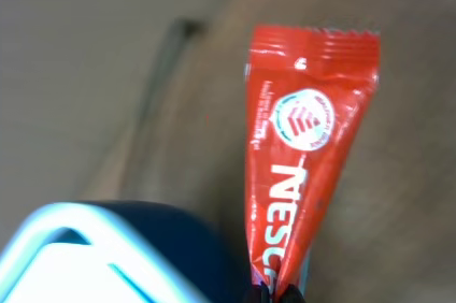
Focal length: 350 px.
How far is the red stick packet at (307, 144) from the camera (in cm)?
8.9
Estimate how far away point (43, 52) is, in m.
0.287
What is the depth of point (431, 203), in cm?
15.4
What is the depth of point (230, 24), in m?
0.213
